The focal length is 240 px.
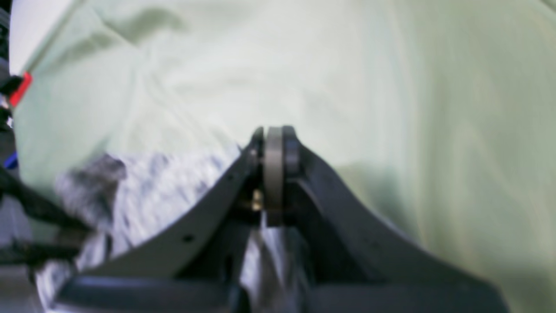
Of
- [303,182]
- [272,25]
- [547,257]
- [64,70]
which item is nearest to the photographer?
[303,182]

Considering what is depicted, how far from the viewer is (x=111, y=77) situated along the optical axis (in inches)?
11.48

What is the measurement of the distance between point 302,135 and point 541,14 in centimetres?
17.3

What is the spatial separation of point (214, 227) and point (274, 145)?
0.145ft

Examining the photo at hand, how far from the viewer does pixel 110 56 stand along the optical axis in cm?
30.8

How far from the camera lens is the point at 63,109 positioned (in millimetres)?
305

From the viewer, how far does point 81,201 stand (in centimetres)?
22.4

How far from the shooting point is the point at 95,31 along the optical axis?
34.5 centimetres

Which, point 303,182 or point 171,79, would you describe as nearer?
point 303,182

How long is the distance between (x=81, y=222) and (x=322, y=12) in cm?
29.7

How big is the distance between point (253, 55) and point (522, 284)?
239 mm

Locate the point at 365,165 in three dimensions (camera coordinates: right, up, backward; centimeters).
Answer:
(5.7, -0.6, -15.7)

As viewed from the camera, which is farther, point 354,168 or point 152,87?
point 152,87

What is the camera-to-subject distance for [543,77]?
0.138 metres

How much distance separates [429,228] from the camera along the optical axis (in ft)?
0.439

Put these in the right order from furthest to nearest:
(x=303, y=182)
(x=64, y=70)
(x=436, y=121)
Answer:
(x=64, y=70) > (x=436, y=121) > (x=303, y=182)

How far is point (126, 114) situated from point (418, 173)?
0.281 metres

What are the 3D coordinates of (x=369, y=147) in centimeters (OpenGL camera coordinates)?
(6.1, 0.7, -16.0)

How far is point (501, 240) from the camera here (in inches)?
4.77

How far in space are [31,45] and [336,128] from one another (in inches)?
22.23

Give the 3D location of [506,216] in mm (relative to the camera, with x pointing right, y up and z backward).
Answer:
(120, -31, -124)

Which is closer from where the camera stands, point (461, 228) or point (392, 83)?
point (461, 228)

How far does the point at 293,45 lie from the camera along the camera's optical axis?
8.31 inches
